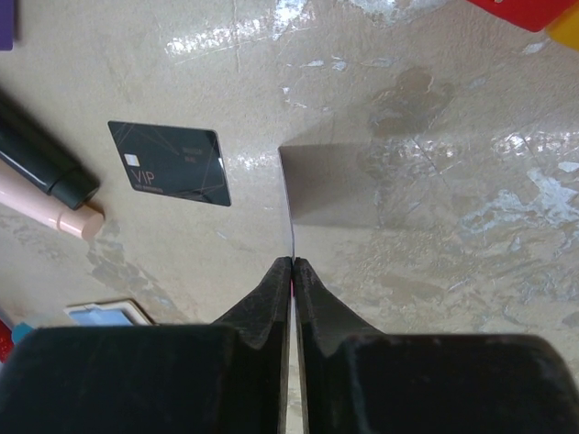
Give me the depth of the spot at pixel (151,163). (Unit: centimeters) Return JSON.
Answer:
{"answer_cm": 24.6}
In three-dimensional space, how far apart are the spot at pixel (542,200) and the spot at pixel (76,64), in centimeters? Return JSON.
Answer:
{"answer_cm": 26.7}
Need depth of the spot at pixel (404,57) from the camera. (Unit: centimeters) Return JSON.
Answer:
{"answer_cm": 15.0}
Less than 30 cm between the lens and the spot at pixel (542,200)? Return JSON.
Answer:
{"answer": true}
What's the camera's distance to the spot at pixel (76,64), in centimeters? Return JSON.
Answer:
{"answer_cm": 22.2}
How long would a straight line from the spot at pixel (404,57) to the spot at pixel (517,327) be, in centimeters? Return JSON.
Answer:
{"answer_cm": 16.8}
How far back from the lens is the spot at pixel (360,10), in centimeters? Return JSON.
Answer:
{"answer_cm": 14.6}
Is the spot at pixel (517,327) more distant from the camera than 39 cm? Return JSON.
Answer:
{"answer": false}
